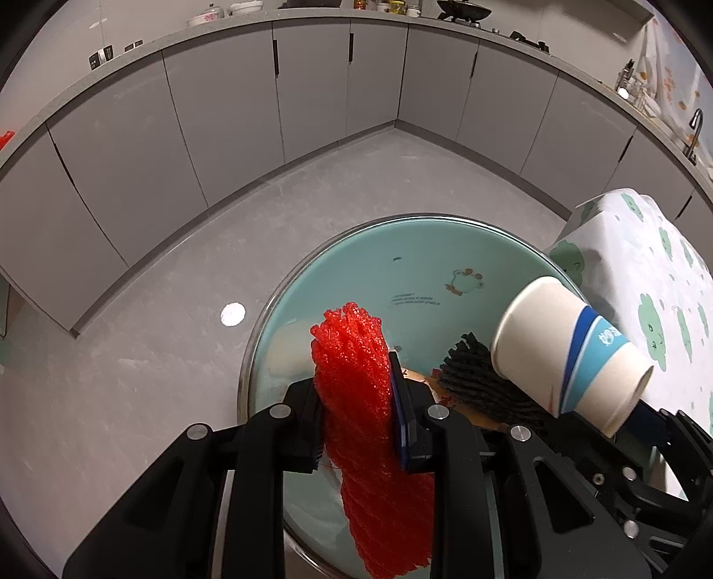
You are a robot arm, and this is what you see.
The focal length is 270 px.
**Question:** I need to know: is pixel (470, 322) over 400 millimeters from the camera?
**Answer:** No

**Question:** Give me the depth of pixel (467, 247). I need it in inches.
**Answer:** Around 7.4 inches.

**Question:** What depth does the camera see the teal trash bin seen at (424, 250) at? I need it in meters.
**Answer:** Depth: 0.193 meters.

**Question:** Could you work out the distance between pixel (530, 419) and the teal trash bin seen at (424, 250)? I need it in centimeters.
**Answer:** I'd say 13.8 centimeters.

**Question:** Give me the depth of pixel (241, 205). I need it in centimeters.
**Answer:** Close to 105.8 centimeters.

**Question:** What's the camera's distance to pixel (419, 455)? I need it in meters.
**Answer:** Approximately 0.065 meters.

